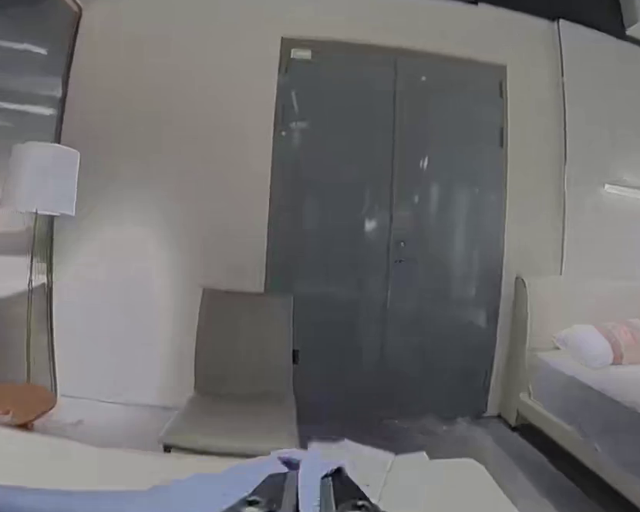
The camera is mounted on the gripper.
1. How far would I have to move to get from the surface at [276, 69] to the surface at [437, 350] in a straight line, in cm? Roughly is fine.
About 198 cm
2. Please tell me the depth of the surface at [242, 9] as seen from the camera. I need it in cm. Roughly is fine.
About 250 cm
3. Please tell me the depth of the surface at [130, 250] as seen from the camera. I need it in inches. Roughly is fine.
About 96 in
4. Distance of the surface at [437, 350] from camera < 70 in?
No
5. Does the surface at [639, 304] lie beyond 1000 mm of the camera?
Yes
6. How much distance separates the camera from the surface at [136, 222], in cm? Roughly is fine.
About 244 cm
